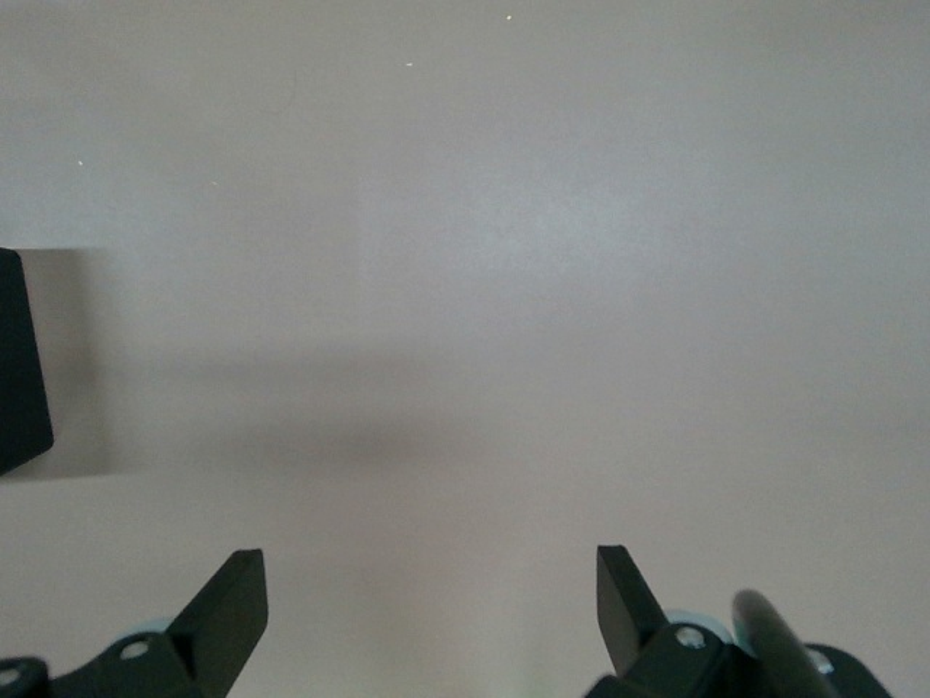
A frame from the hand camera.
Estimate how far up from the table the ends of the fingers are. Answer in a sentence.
The drop is 18.3 in.
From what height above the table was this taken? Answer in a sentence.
It's 24.4 in up.
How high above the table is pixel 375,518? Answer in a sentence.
Its height is 0.0 in.
